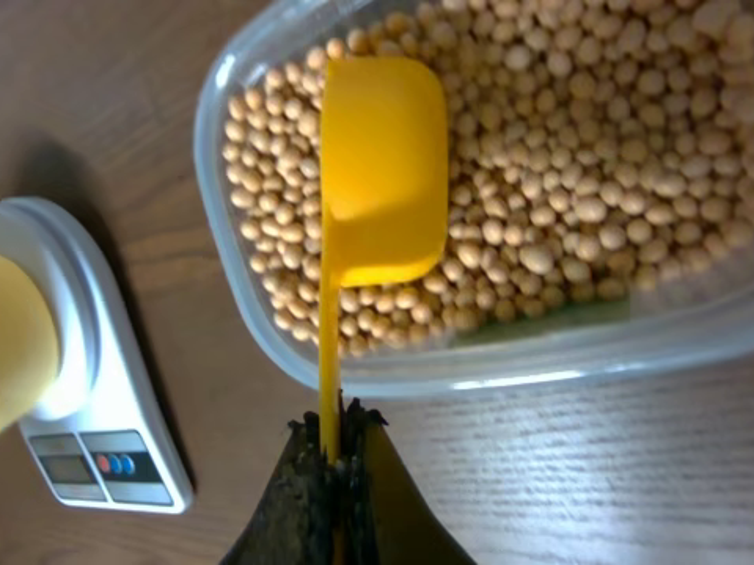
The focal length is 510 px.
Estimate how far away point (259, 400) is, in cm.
27.8
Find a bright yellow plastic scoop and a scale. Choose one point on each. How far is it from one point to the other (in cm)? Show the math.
Bright yellow plastic scoop: pixel (382, 104), depth: about 12.4 cm
Scale: pixel (96, 437), depth: about 33.1 cm
Gap in the image plane: about 21.8 cm
Depth gap = 33.1 - 12.4 = 20.7 cm
Total distance = sqrt(gap in the image plane^2 + depth gap^2) = sqrt(21.8^2 + 20.7^2) = 30.1 cm
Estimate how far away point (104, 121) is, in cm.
29.5
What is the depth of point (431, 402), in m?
0.224
